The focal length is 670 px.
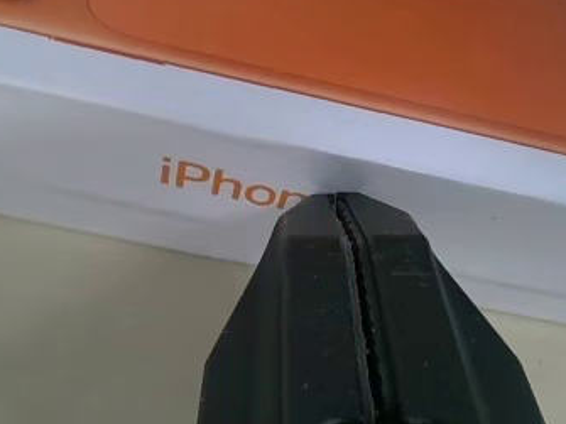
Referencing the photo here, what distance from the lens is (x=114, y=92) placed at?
0.288ft

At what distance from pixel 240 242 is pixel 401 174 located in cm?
3.6

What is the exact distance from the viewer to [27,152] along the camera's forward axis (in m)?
0.100

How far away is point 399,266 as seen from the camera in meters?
0.073

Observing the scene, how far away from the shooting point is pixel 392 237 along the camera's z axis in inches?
3.15

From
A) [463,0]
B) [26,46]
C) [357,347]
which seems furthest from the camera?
[463,0]

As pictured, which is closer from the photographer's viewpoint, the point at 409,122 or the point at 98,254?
the point at 409,122

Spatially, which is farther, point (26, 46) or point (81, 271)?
point (81, 271)

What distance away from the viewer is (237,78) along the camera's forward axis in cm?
9.3

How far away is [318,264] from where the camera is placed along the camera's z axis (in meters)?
0.074

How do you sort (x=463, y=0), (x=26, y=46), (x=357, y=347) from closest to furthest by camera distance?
(x=357, y=347)
(x=26, y=46)
(x=463, y=0)

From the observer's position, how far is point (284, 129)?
0.089 metres

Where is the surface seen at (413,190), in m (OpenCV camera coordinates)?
(0.018, -0.003, 0.094)

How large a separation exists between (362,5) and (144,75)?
38 mm

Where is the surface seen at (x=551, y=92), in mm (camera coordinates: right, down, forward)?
(42, -19, 104)

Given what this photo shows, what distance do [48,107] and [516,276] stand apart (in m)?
0.079

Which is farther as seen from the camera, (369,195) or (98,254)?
(98,254)

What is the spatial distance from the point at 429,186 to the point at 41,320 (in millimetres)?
69

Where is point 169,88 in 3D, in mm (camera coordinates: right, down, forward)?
(-15, -17, 90)

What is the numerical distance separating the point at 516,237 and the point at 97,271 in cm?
7.1

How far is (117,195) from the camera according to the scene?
0.351ft

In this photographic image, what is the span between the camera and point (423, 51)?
10.2cm
